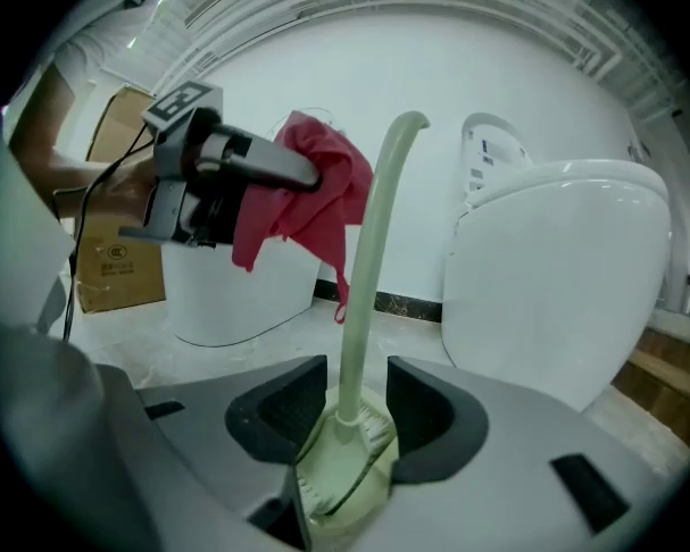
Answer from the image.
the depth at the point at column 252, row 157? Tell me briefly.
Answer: About 4.5 in from the camera.
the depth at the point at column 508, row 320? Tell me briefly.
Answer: About 9.0 in from the camera.
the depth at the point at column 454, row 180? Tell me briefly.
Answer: About 24.7 in from the camera.
